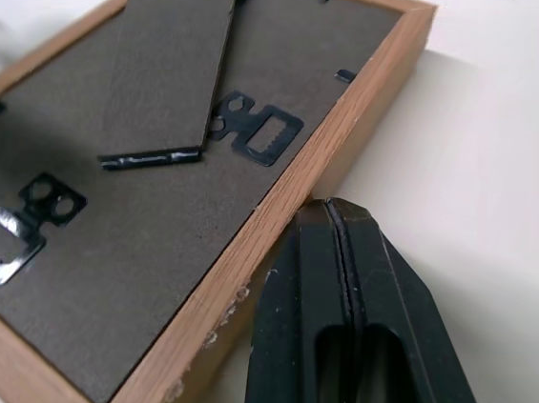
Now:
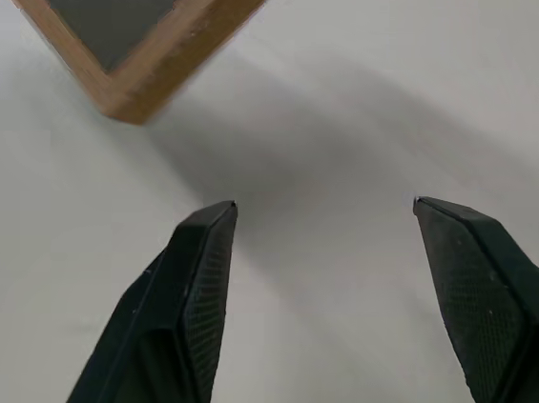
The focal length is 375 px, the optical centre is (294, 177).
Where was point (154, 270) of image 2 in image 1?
on the gripper
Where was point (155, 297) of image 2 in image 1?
on the gripper
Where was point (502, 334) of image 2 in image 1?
on the gripper
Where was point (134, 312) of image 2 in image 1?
on the gripper
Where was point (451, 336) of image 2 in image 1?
on the gripper
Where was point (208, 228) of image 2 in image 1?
on the gripper
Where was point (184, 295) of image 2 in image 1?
on the gripper
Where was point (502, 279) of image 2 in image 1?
on the gripper
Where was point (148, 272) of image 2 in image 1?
on the gripper
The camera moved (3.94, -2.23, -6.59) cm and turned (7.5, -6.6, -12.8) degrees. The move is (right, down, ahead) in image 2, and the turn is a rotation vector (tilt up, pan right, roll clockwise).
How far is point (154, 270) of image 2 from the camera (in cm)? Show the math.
Match in image 1: it moves with the camera, so can't triangulate
Depth ≈ 6.8 cm
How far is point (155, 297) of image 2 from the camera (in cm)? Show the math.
Match in image 1: it moves with the camera, so can't triangulate
Depth ≈ 6.2 cm
